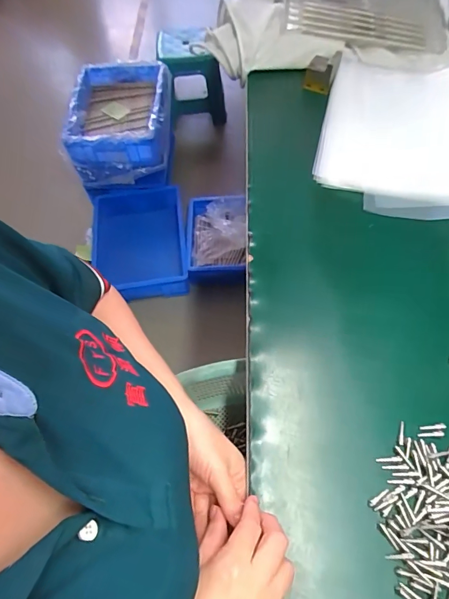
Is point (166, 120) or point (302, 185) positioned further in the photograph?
point (166, 120)

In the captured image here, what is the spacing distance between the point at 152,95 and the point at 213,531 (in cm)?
124.8

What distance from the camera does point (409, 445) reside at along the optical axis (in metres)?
0.395

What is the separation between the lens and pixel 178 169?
5.602 feet

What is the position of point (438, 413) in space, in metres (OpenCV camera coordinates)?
(0.218, 0.116, 0.411)

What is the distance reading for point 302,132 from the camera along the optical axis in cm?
65.6

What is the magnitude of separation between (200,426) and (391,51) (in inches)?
25.76

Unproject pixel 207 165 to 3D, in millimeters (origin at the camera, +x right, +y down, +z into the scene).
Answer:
(-70, -559, 1677)

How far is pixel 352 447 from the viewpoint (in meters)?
0.403

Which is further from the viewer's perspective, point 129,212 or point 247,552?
point 129,212

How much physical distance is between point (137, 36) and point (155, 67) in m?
0.536

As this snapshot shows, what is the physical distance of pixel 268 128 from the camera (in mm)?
673

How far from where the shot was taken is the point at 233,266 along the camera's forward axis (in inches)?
46.84

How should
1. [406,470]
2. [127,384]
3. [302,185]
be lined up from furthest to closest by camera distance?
[302,185]
[406,470]
[127,384]

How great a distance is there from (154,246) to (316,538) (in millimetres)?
1074

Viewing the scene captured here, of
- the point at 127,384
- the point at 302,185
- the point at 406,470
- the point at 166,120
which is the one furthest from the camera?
the point at 166,120

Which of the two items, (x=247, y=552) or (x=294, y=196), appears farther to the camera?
(x=294, y=196)

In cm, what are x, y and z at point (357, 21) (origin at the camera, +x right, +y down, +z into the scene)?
(21.0, -44.1, 63.8)

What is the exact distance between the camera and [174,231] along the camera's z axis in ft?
4.250

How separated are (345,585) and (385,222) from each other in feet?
1.332

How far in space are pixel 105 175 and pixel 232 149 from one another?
0.585m

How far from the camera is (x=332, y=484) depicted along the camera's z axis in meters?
0.386

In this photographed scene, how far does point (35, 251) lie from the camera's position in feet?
1.051
